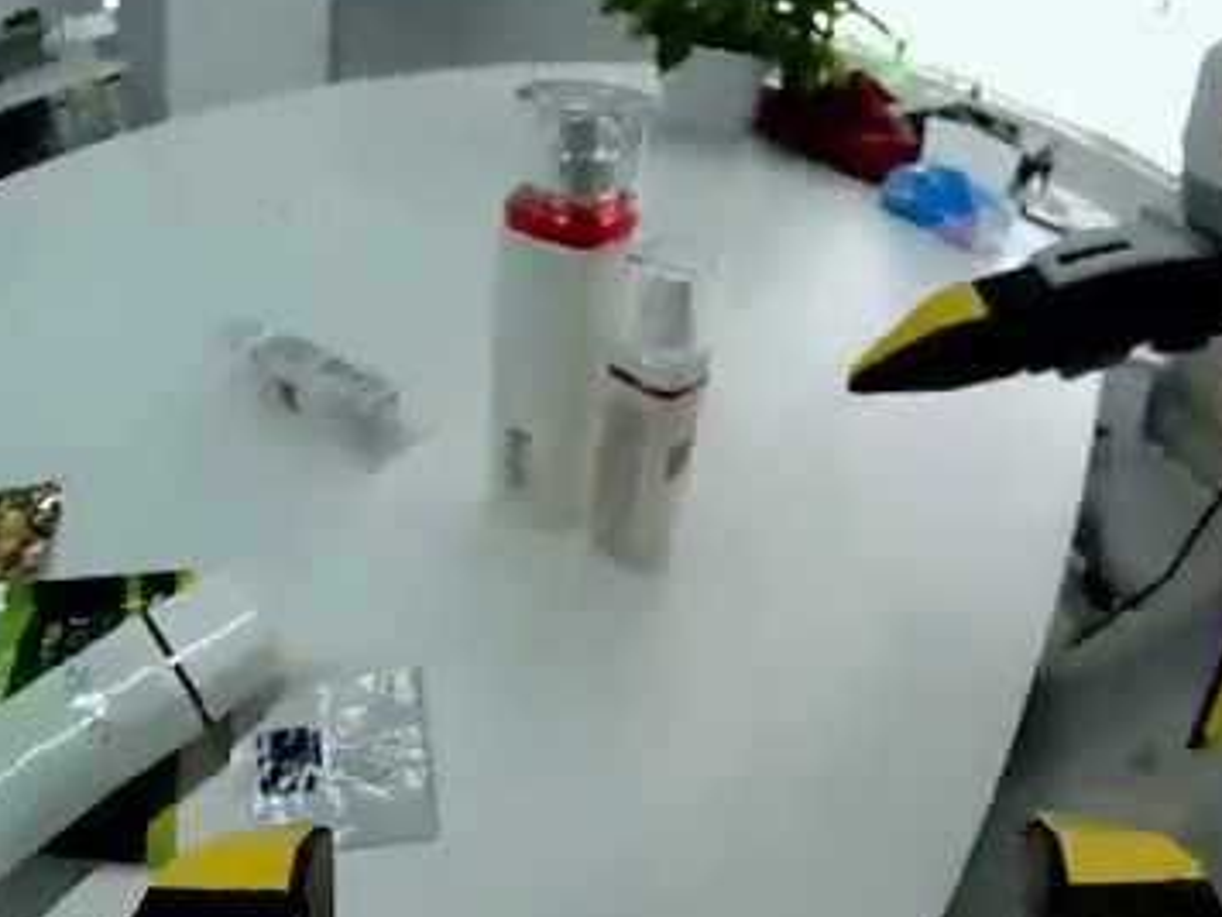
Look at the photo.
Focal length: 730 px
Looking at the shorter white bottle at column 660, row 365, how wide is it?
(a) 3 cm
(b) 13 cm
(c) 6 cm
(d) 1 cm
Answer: a
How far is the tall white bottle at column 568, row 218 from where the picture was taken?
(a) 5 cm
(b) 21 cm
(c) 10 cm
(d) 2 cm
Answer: b
